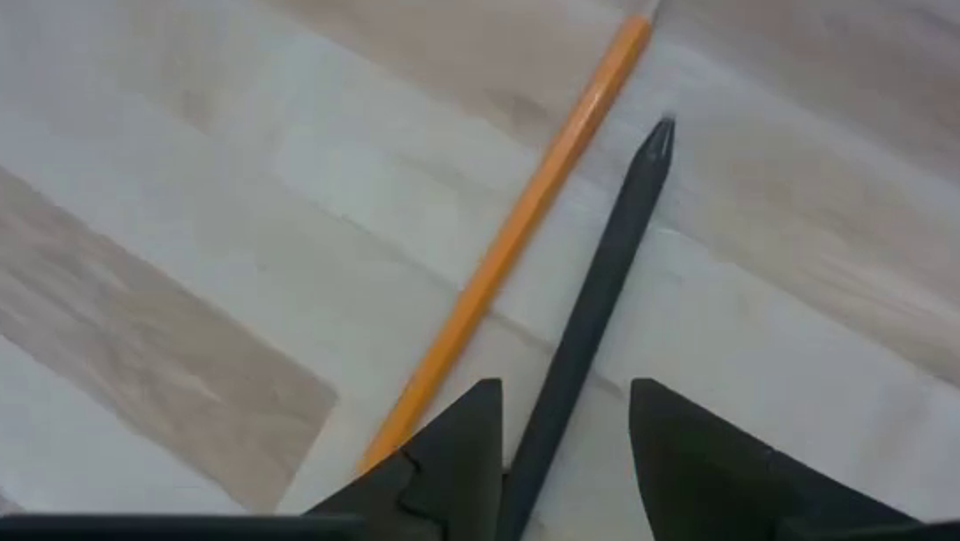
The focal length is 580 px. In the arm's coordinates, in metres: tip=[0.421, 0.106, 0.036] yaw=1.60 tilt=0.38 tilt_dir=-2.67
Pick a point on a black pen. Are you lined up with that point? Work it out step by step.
Black pen: at (585, 333)
Going straight down, the gripper lands at: (582, 368)
Gap right in the picture: about 0.000 m
Gap up in the picture: about 0.009 m
Picture right, in the arm's axes = (cos(yaw), sin(yaw)) = (cos(1.60), sin(1.60)) = (-0.029, 1.000)
Picture up, in the arm's axes = (-sin(yaw), cos(yaw)) = (-1.000, -0.029)
Move = gap right * picture right + gap up * picture up = 0.000 * (-0.029, 1.000) + 0.009 * (-1.000, -0.029) = (-0.009, 0.000) m
Target = tip + move = (0.421, 0.106) + (-0.009, 0.000) = (0.412, 0.106) m
Distance to move = sqrt((-0.009)^2 + 0.000^2) = 0.009 m
Lined up (within 0.02 m)? 0.009 < 0.02, so yes
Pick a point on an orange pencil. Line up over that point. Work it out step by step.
Orange pencil: at (520, 228)
Going straight down, the gripper lands at: (582, 368)
Gap right in the picture: about -0.017 m
Gap up in the picture: about 0.038 m
Picture right, in the arm's axes = (cos(yaw), sin(yaw)) = (cos(1.60), sin(1.60)) = (-0.029, 1.000)
Picture up, in the arm's axes = (-sin(yaw), cos(yaw)) = (-1.000, -0.029)
Move = gap right * picture right + gap up * picture up = -0.017 * (-0.029, 1.000) + 0.038 * (-1.000, -0.029) = (-0.038, -0.018) m
Target = tip + move = (0.421, 0.106) + (-0.038, -0.018) = (0.383, 0.088) m
Distance to move = sqrt((-0.038)^2 + (-0.018)^2) = 0.042 m
Already lined up (within 0.02 m)? 0.042 >= 0.02, so no
